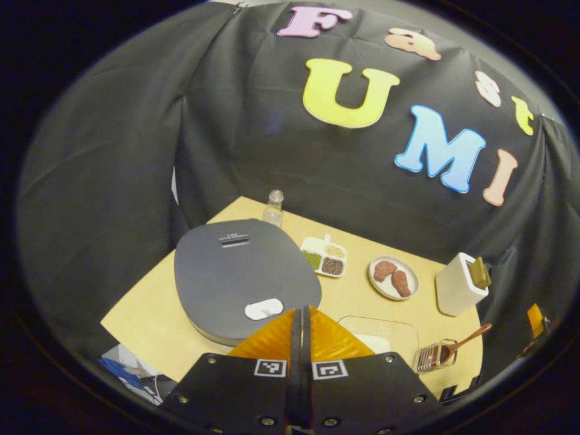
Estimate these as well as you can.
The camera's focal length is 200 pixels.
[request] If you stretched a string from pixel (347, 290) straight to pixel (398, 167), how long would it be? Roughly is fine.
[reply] 55 centimetres.
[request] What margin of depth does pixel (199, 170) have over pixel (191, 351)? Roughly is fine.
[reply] 57 centimetres.
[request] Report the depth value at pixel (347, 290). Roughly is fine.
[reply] 54 centimetres.
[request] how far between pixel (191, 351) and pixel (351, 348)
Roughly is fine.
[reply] 42 centimetres.
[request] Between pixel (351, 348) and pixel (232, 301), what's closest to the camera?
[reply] Pixel (351, 348).
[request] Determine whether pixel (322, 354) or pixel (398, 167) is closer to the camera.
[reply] Pixel (322, 354).
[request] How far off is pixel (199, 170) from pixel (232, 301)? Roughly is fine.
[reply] 83 centimetres.
